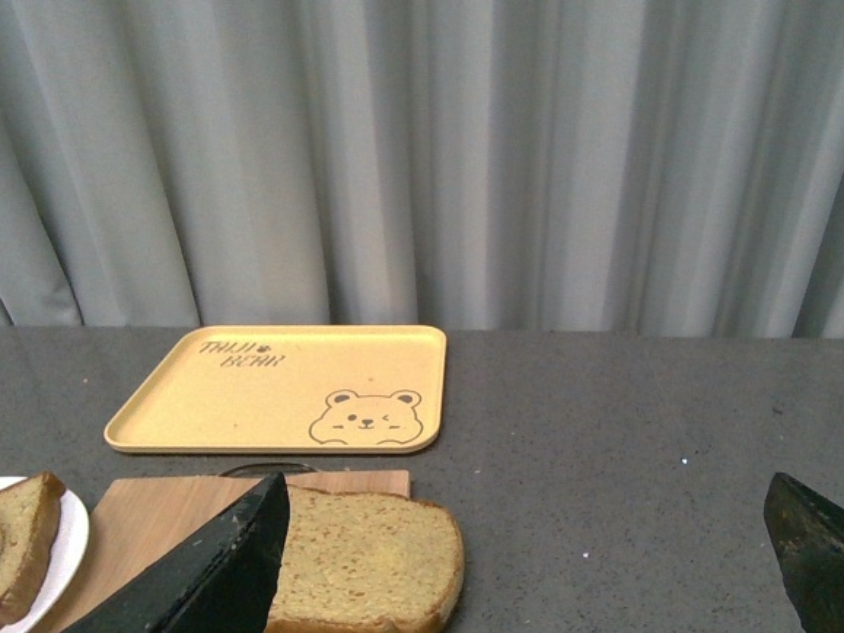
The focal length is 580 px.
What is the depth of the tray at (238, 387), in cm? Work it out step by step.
True span ≈ 31.2 cm
Opposite edges: (139, 389), (442, 389)
Apparent span = 442 − 139 = 303 px
Distance from the camera = focal length × true span ÷ apparent span = 580 × 31.2 ÷ 303 = 59.7 cm
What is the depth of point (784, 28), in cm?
56.8
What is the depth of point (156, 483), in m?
0.465
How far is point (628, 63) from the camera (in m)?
0.574
